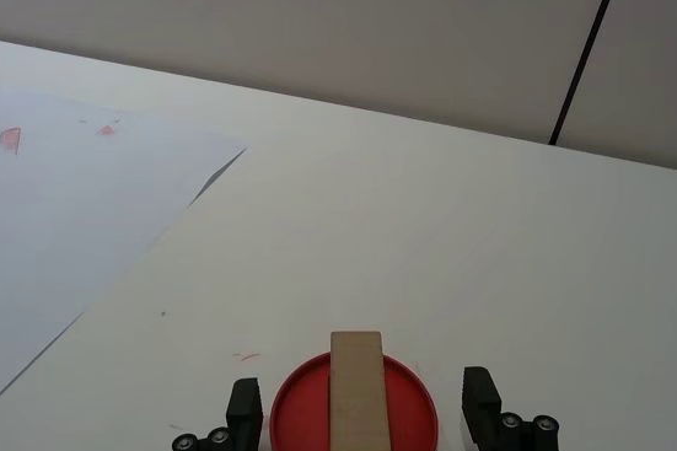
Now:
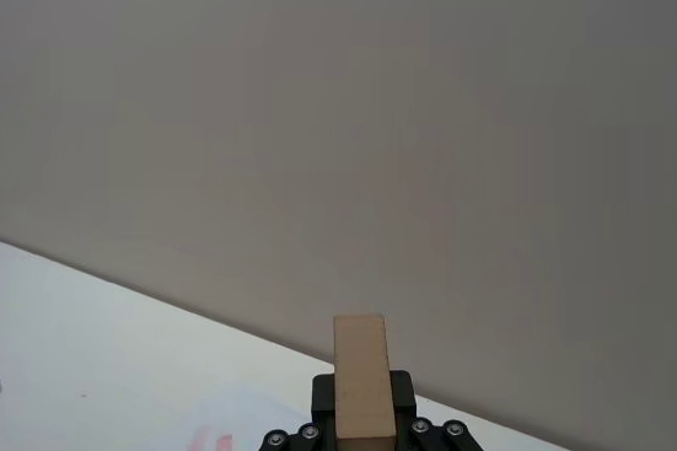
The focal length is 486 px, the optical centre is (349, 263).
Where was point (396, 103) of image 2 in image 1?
out of view
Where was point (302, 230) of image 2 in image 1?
out of view
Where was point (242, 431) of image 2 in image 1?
[33, 125]
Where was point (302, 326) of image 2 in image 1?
[104, 25]
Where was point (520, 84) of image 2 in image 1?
out of view
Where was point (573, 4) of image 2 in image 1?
out of view
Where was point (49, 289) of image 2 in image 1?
out of view
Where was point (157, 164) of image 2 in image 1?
out of view
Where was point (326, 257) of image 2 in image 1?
out of view
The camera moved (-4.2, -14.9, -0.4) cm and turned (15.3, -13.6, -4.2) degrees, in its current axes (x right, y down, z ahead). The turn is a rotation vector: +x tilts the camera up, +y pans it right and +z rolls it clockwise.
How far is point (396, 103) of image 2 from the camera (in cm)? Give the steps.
In image 1: out of view, so can't triangulate
Depth by eye ≈ 31.0 cm
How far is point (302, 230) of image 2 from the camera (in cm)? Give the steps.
In image 1: out of view, so can't triangulate
Depth by eye ≈ 40.4 cm
